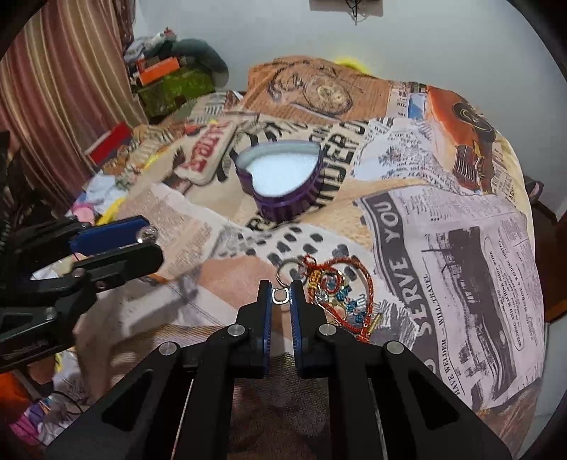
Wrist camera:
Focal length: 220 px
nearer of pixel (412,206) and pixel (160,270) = pixel (412,206)
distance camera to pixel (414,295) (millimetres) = 127
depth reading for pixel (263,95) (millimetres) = 466
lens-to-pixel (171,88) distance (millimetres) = 1109
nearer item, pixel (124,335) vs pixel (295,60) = pixel (124,335)
